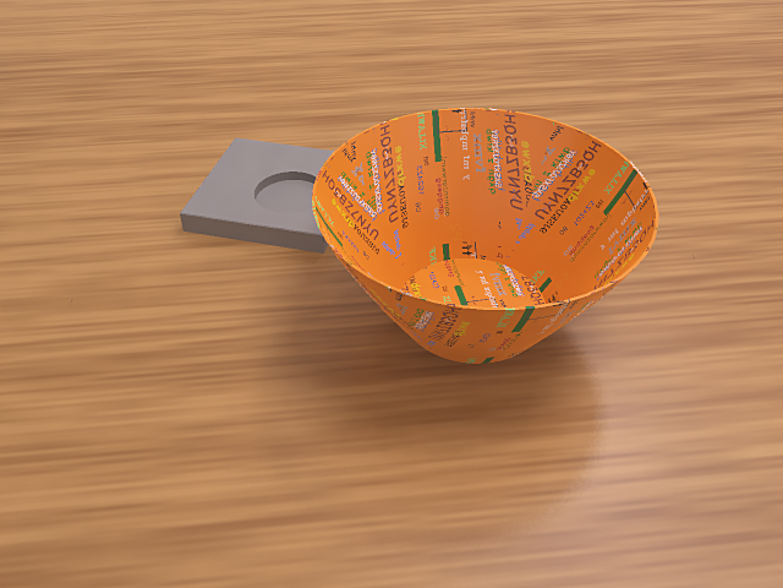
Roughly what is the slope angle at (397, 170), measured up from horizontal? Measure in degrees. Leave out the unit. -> 62
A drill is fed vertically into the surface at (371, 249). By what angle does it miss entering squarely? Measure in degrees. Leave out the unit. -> 59
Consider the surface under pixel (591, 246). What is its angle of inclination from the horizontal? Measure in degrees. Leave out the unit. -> 60
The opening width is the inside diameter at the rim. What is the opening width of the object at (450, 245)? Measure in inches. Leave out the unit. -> 5
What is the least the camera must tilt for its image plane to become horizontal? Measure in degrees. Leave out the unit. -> 48
